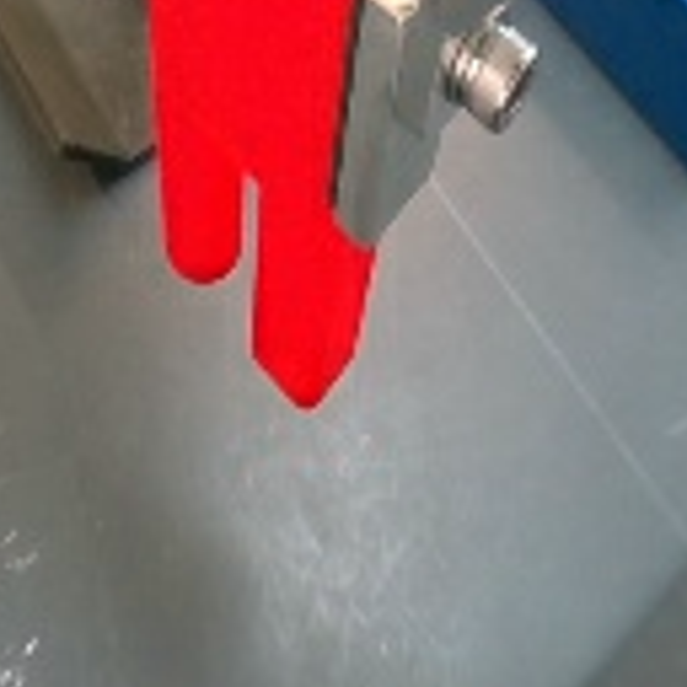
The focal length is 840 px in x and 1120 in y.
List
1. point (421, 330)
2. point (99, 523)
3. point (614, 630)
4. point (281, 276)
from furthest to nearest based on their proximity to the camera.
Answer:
1. point (421, 330)
2. point (614, 630)
3. point (99, 523)
4. point (281, 276)

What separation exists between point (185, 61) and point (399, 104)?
0.165ft

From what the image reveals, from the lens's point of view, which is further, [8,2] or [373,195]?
[8,2]

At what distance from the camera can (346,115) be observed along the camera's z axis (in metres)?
0.12

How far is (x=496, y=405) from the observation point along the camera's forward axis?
322mm

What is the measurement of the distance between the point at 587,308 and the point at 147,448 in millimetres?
173

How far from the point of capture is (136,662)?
0.889 feet

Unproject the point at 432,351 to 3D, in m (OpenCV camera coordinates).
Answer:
(0.032, 0.002, 0.324)

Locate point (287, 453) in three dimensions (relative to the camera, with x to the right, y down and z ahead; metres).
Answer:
(-0.021, 0.029, 0.302)

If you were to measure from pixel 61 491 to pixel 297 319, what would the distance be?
151 mm

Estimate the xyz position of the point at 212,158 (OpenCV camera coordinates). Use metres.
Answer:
(-0.026, -0.028, 0.166)

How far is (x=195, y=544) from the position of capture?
286 millimetres

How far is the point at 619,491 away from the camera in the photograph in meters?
0.32

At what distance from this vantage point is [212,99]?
0.14 metres

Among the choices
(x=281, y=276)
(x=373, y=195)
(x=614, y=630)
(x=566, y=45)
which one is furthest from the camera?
(x=566, y=45)

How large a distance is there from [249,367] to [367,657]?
0.08m

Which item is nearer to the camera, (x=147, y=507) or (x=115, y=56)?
(x=147, y=507)

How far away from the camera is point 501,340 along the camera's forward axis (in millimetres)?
331

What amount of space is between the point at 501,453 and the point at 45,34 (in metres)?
0.21

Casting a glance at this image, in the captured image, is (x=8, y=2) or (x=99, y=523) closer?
(x=99, y=523)

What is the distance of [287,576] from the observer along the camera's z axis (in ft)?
0.95

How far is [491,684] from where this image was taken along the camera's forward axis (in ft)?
0.95

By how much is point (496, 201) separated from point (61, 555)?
0.20m
